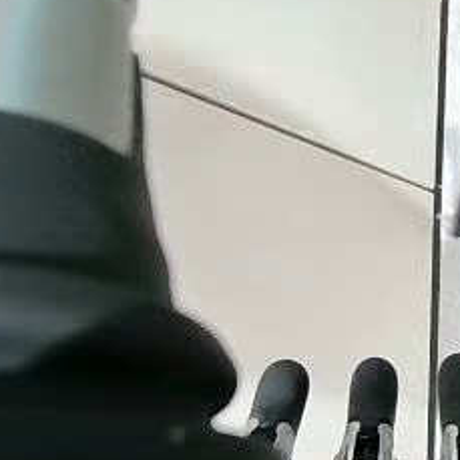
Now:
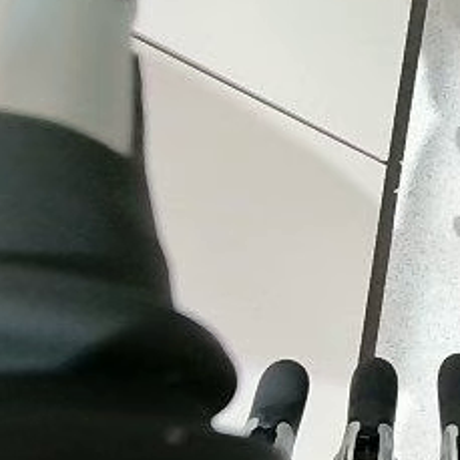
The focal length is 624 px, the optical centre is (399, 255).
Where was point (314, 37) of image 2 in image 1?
[363, 73]
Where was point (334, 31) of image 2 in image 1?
[379, 64]
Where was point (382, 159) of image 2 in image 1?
[427, 186]
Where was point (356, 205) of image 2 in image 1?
[411, 236]
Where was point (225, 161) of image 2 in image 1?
[300, 214]
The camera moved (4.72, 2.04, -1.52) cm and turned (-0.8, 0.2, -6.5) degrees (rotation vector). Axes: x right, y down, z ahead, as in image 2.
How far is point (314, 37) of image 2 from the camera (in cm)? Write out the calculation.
Match in image 1: (363, 73)
Lens distortion: small
Without the rotation = (363, 73) rotated by (0.8, -0.2, 6.5) degrees = (382, 60)
Parallax in x = 382 - 314 = 68 px
Pixels from centre = 382 - 399 = -17 px
Depth = (focal length * move right - pixels from centre * move ahead) / parallax = (624 * 4.72 - (-17) * (-1.52)) / 68 = (2945.28 - 25.84) / 68 = 2919.44 / 68 = 42.9 cm
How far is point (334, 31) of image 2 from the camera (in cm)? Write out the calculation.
Match in image 1: (379, 64)
Lens distortion: small
Without the rotation = (379, 64) rotated by (0.8, -0.2, 6.5) degrees = (399, 53)
Parallax in x = 399 - 334 = 65 px
Pixels from centre = 399 - 399 = 0 px
Depth = (focal length * move right - pixels from centre * move ahead) / parallax = (624 * 4.72 - 0 * (-1.52)) / 65 = (2945.28 - 0) / 65 = 2945.28 / 65 = 45.3 cm
